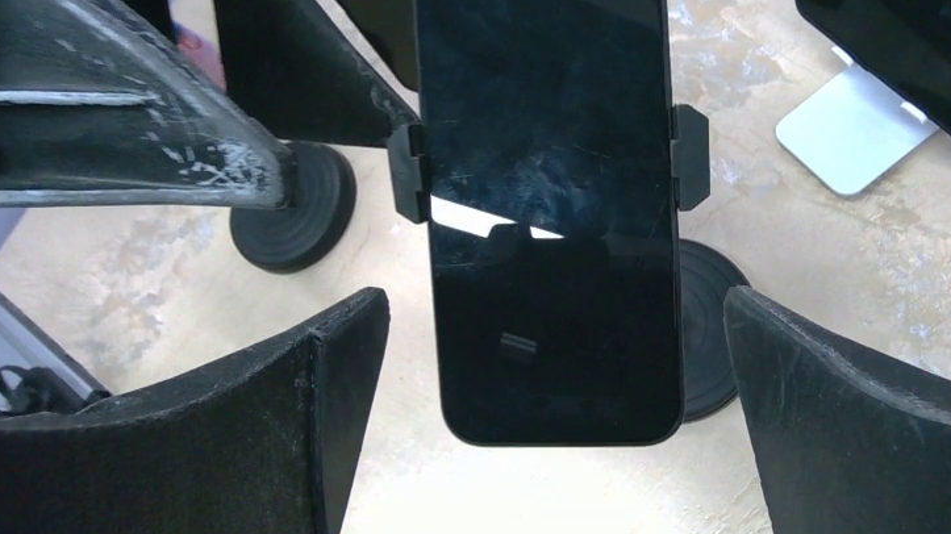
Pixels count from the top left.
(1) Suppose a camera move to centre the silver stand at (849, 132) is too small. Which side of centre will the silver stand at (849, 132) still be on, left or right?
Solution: right
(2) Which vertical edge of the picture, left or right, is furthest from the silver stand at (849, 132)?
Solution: left
